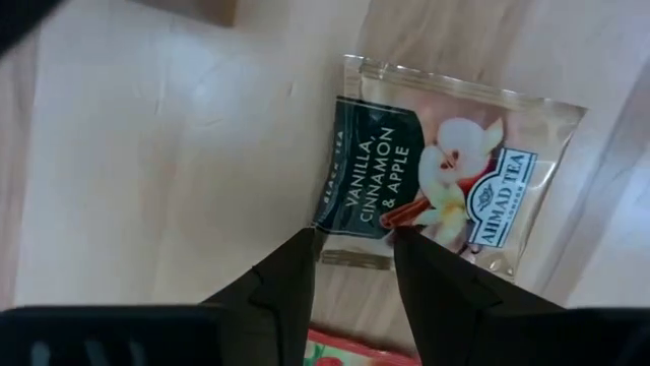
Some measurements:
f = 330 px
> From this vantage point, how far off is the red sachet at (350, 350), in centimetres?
Close to 12.3 centimetres.
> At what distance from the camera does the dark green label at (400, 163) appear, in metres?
Depth: 0.099 metres.
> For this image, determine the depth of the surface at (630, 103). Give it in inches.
About 4.2 inches from the camera.
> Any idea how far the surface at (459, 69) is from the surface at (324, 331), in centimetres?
Straight line: 10.2 centimetres.
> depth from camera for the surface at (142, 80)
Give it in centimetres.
Roughly 9.7 centimetres from the viewpoint.
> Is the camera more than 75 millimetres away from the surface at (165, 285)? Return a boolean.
true
